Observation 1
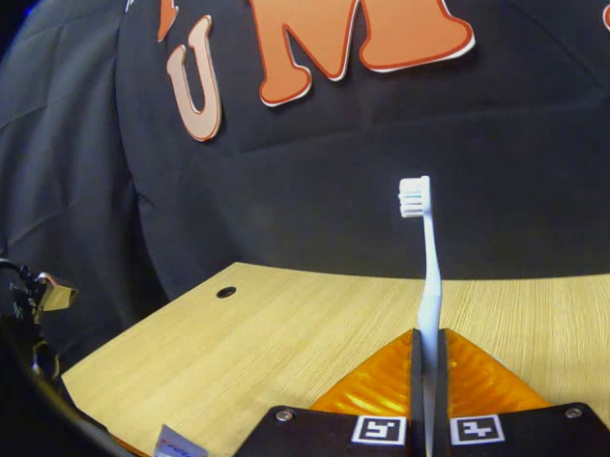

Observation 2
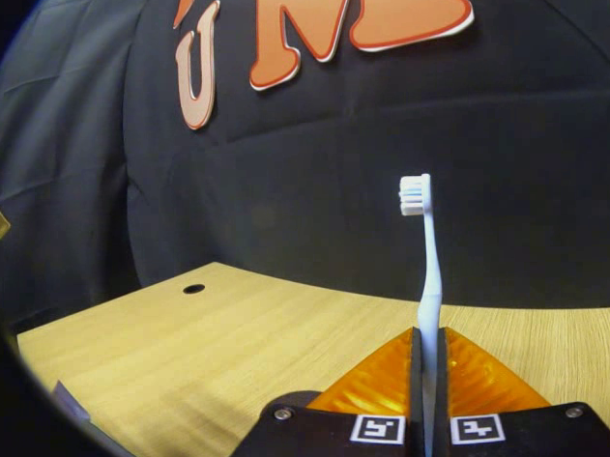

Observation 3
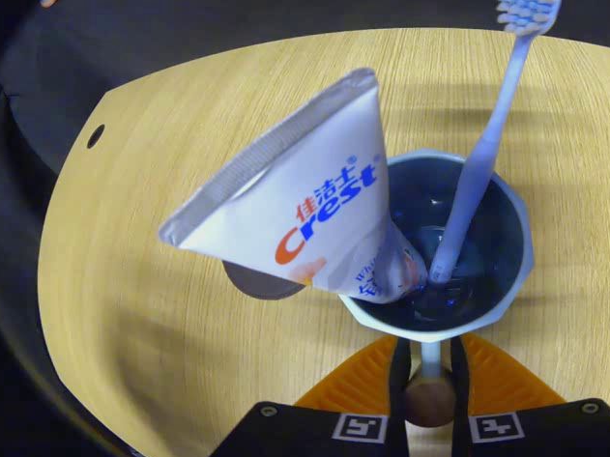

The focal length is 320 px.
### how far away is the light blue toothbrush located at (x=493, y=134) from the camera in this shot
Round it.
Close to 9 centimeters.

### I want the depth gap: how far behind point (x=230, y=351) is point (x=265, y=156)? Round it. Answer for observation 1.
Estimated 8 centimeters.

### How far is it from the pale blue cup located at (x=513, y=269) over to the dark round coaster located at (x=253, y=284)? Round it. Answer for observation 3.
Straight line: 19 centimeters.

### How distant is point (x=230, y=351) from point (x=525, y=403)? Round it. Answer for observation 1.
Looks like 50 centimeters.

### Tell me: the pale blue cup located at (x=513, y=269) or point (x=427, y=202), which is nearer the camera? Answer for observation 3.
I'd say the pale blue cup located at (x=513, y=269).

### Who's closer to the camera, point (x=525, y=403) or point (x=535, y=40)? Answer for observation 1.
point (x=525, y=403)

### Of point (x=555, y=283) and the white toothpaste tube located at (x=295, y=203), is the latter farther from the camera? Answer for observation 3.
no

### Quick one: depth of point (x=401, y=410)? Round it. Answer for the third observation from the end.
8 centimeters.

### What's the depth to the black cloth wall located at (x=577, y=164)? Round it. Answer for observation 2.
20 centimeters.

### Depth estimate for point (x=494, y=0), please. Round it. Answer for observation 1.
Approximately 20 centimeters.

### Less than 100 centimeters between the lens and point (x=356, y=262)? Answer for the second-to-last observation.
yes

